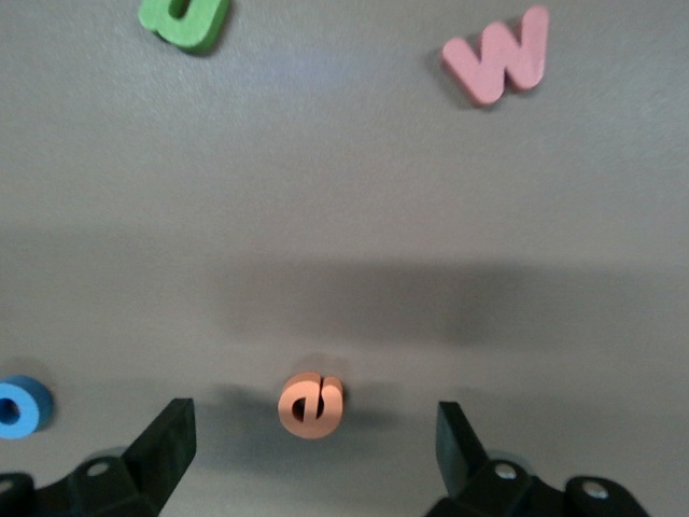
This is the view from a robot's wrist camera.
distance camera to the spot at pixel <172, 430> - 0.131 m.
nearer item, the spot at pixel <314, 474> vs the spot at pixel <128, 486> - The spot at pixel <128, 486>.
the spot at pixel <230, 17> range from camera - 0.146 m.
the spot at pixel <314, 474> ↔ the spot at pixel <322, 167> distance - 0.127 m.
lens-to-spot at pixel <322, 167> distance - 0.154 m.
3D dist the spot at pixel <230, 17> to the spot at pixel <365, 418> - 0.160 m.
